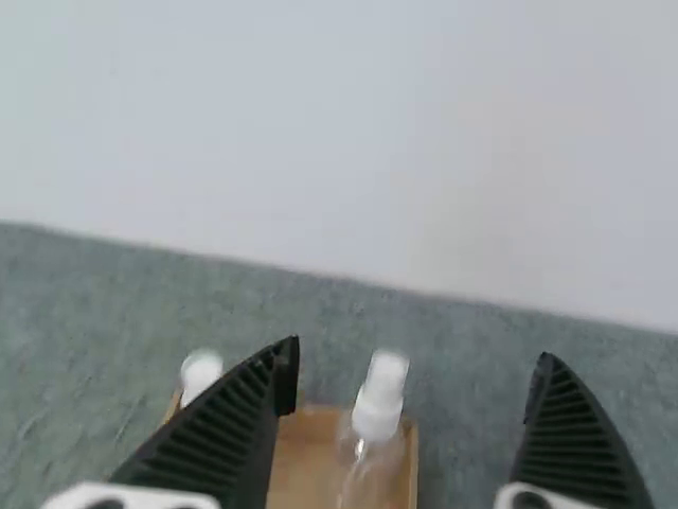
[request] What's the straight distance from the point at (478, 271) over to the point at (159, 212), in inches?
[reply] 11.9 inches.
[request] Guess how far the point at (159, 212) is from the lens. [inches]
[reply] 17.4 inches.
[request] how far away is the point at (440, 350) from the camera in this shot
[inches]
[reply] 17.2 inches.
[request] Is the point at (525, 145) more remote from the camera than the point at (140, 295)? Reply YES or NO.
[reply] NO.
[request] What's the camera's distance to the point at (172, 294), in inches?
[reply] 17.5 inches.
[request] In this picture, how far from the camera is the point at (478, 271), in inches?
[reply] 17.8 inches.
